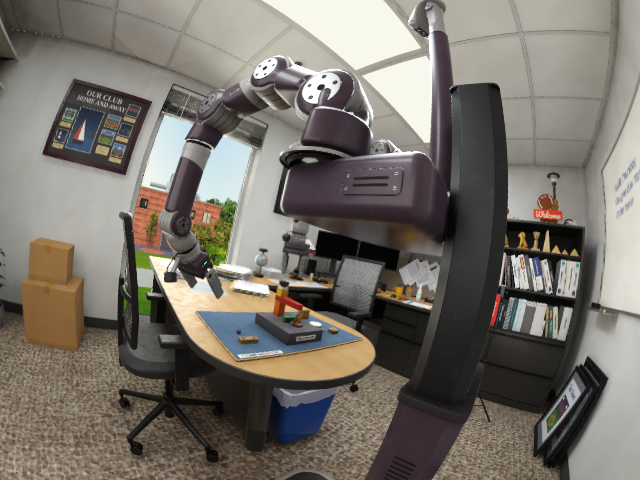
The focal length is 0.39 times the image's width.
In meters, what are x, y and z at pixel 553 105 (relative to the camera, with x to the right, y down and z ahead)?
(1.742, -1.003, 1.054)

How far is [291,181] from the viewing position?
1.138 ft

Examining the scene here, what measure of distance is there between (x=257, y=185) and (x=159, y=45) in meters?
1.727

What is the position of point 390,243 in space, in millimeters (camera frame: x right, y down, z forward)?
(147, 7, 503)

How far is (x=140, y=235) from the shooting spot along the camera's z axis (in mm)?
16625

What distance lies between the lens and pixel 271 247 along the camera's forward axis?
8.879ft

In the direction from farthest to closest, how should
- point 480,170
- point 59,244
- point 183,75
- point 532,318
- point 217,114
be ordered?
point 183,75
point 532,318
point 59,244
point 217,114
point 480,170

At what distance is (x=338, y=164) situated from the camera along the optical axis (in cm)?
29.3

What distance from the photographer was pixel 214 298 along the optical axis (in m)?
1.144

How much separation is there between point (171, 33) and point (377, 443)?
3.138 meters

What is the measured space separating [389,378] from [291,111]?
284.8cm

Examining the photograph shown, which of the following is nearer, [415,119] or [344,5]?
[344,5]

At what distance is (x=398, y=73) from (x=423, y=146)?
1204mm

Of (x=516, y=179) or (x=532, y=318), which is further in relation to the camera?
(x=516, y=179)

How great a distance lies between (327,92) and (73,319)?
200.0cm

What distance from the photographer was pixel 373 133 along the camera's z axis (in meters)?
2.501

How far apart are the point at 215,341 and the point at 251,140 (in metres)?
2.251

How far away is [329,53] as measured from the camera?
1401 mm

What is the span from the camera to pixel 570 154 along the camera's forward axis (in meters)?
1.434

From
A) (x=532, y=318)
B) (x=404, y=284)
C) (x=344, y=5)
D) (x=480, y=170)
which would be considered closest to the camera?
(x=480, y=170)

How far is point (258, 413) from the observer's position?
2.989 feet

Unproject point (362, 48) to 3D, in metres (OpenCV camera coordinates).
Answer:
(0.283, -1.273, 1.287)

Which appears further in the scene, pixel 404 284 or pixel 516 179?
pixel 404 284
